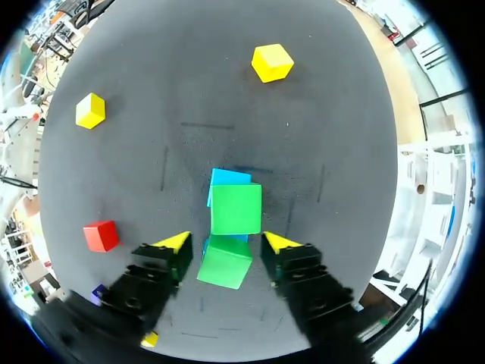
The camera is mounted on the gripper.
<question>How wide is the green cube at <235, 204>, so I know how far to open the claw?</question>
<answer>1.1 inches or so.</answer>
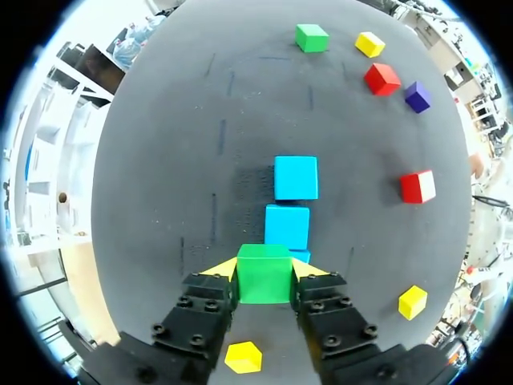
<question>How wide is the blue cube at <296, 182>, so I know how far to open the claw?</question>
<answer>1.2 inches or so.</answer>
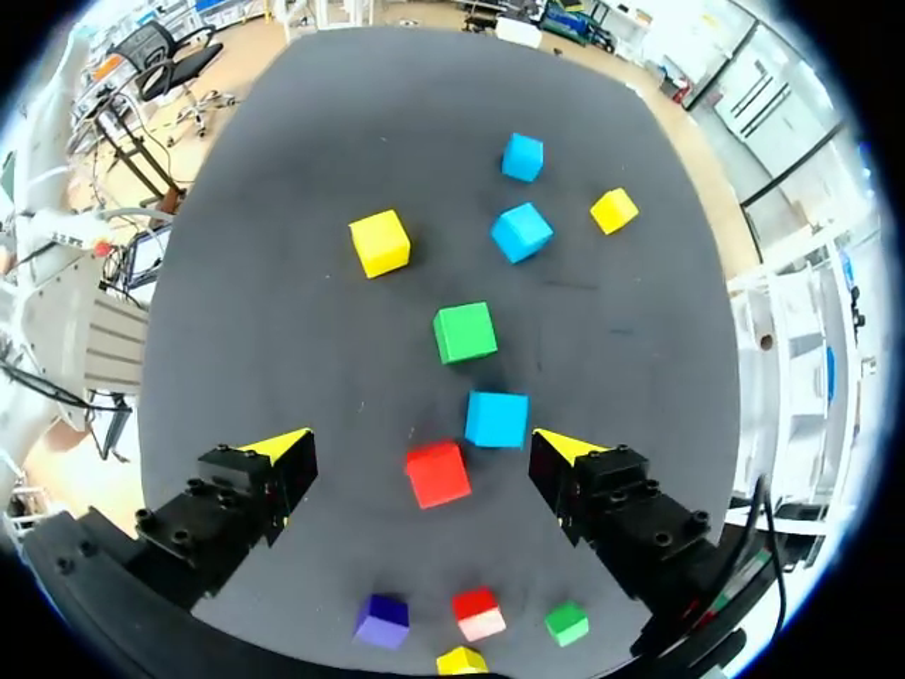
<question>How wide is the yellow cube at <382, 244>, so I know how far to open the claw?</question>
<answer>1.3 inches or so.</answer>
